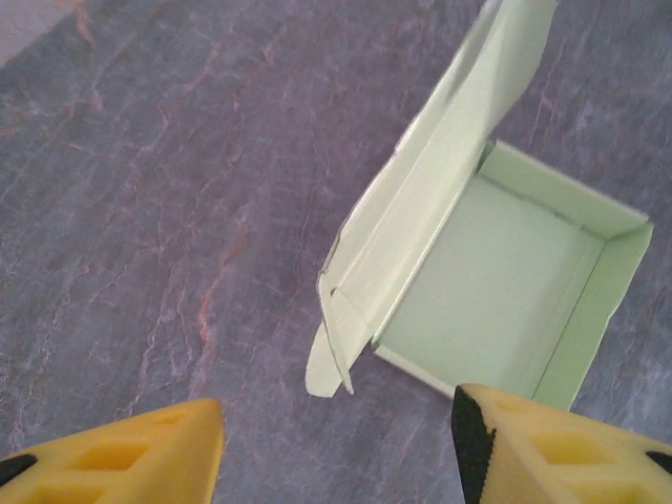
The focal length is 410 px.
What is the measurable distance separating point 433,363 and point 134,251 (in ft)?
0.71

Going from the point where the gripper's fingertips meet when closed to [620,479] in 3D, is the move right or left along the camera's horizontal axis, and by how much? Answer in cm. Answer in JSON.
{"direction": "right", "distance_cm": 3.9}

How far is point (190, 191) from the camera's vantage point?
0.30 m

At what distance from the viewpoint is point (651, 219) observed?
0.926 ft

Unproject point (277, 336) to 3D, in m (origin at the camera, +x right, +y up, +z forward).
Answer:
(-0.035, -0.055, 0.272)

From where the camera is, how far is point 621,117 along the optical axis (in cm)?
30.2

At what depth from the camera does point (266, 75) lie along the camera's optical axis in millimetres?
321

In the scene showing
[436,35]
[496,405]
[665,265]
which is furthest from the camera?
[436,35]

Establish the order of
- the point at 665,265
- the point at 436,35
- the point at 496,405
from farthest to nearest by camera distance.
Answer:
the point at 436,35
the point at 665,265
the point at 496,405

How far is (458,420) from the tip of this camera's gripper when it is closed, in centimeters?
2.7

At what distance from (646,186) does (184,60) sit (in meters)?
0.36

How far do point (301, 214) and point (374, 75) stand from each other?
0.412 ft

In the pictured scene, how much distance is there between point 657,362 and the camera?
0.851 ft

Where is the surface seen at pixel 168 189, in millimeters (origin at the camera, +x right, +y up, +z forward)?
(-118, 46, 300)

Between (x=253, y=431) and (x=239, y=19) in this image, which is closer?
(x=253, y=431)

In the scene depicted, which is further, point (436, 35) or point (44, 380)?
point (436, 35)

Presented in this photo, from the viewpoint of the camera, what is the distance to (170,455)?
0.220ft

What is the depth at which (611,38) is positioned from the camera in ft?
1.04

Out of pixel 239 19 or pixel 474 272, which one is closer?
pixel 474 272

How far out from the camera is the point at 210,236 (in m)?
0.29

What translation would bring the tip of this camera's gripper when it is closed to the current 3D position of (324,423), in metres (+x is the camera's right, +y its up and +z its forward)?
(-0.005, -0.072, 0.164)

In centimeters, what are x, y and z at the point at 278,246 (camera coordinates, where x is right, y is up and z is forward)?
(-3.6, 0.5, 28.7)

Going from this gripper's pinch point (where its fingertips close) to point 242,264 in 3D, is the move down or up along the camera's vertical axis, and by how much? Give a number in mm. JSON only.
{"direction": "up", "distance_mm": 27}

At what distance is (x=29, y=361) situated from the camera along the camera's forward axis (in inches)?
10.77

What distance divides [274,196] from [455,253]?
0.13 m

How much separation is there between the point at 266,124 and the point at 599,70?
0.26 meters

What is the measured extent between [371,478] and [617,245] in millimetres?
213
